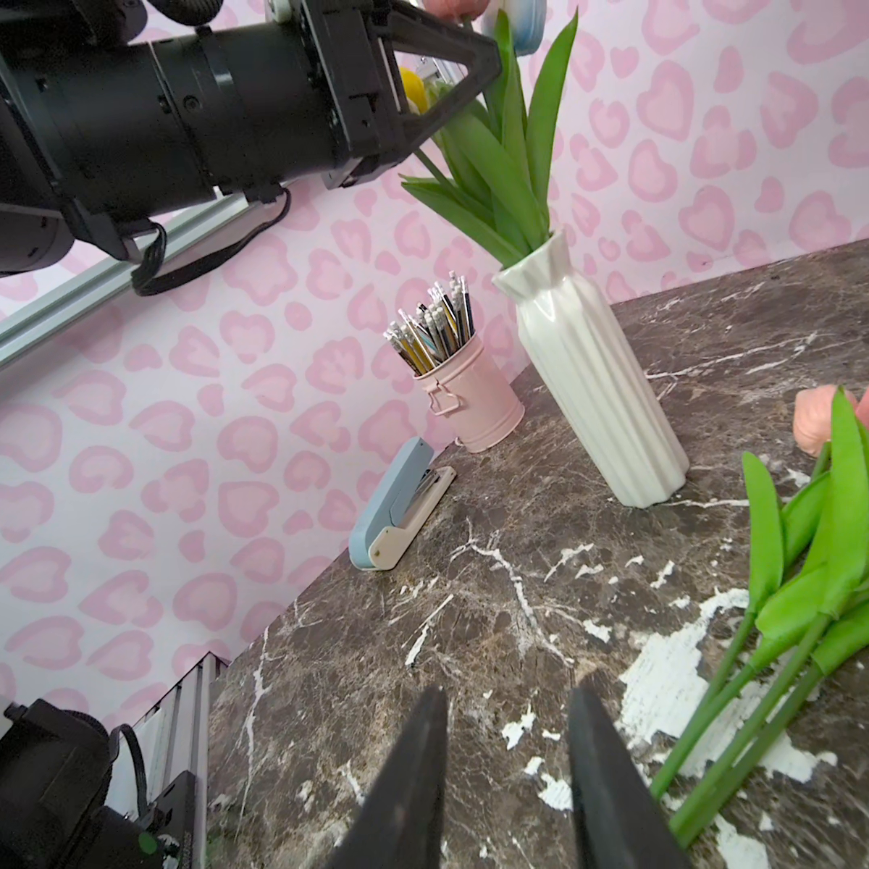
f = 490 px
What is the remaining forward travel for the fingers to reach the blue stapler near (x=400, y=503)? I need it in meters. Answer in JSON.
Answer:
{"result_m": 0.379}
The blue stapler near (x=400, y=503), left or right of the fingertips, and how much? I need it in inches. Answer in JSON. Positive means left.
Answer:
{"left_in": 4.6}
